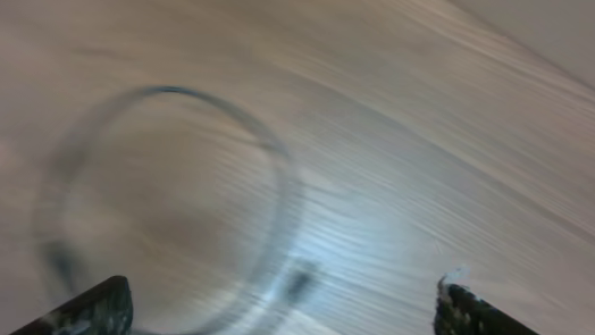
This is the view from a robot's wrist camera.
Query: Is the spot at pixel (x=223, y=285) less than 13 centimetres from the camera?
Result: No.
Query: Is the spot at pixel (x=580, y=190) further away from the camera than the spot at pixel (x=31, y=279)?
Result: Yes.
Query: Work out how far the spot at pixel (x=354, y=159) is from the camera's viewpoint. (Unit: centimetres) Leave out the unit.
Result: 37.5
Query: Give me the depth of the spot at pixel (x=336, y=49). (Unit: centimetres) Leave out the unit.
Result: 39.3
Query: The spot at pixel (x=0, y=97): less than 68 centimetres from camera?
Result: Yes.
